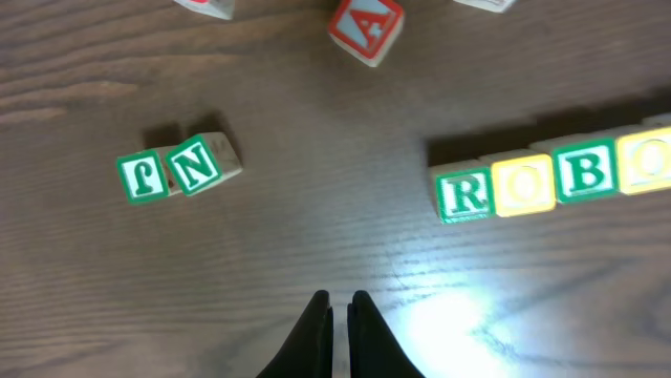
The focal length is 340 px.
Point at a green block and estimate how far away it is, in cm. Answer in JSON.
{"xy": [141, 169], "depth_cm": 20.7}
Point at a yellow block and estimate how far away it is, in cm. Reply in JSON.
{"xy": [644, 147], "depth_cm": 16.6}
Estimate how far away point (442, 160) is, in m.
0.211
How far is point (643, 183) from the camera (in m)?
0.170
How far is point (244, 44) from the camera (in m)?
0.213
